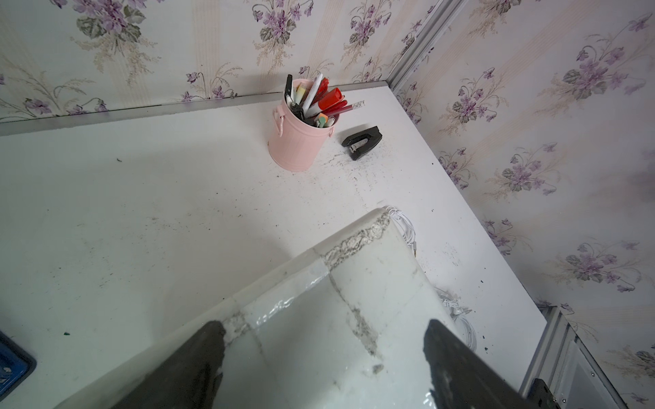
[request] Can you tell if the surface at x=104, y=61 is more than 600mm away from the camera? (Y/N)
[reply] N
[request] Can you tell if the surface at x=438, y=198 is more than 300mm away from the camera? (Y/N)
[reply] Y
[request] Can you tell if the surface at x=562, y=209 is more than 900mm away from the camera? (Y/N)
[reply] N
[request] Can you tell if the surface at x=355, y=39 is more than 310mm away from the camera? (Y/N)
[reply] Y
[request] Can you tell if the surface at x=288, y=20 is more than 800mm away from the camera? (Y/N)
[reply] N
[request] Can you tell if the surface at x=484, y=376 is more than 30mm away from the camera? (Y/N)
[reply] Y
